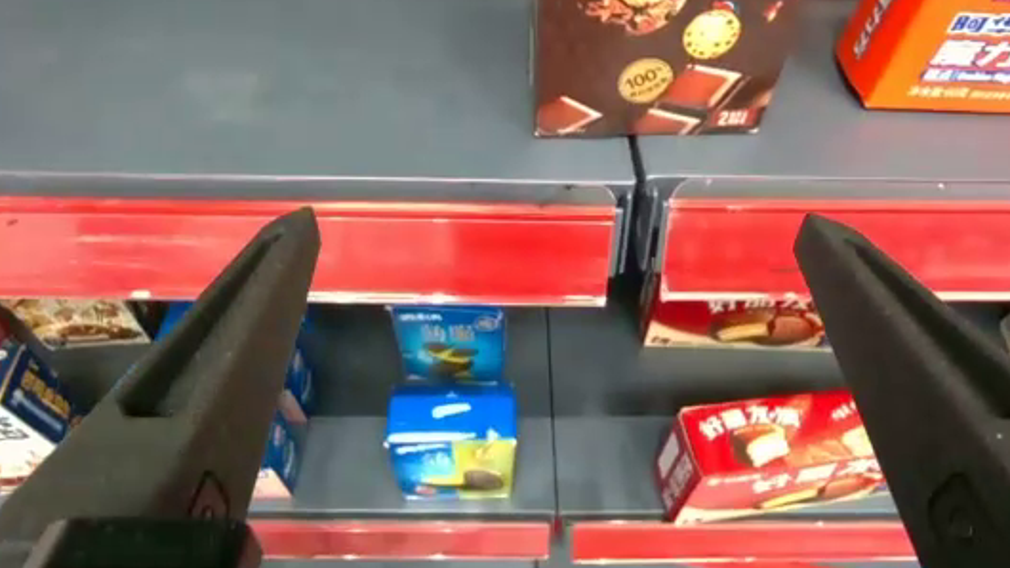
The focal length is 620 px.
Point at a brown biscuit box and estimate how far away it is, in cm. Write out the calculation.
Location: (685, 12)
Edge pixels: (536, 21), (797, 21)
Apparent span = 797 - 536 = 261 px
Physical span ≈ 8.3 cm
Distance = focal length * physical span / apparent span = 620 * 8.3 / 261 = 19.7 cm
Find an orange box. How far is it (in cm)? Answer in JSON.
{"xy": [997, 2], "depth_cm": 20.2}
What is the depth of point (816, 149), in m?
0.223
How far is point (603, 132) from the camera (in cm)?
22.8
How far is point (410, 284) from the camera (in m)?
0.227
